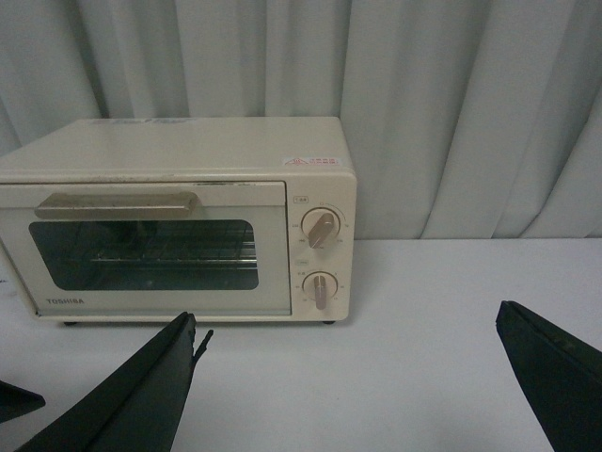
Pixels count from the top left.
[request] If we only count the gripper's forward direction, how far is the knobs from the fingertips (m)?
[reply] 0.225m
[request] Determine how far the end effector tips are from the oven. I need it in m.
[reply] 0.246m
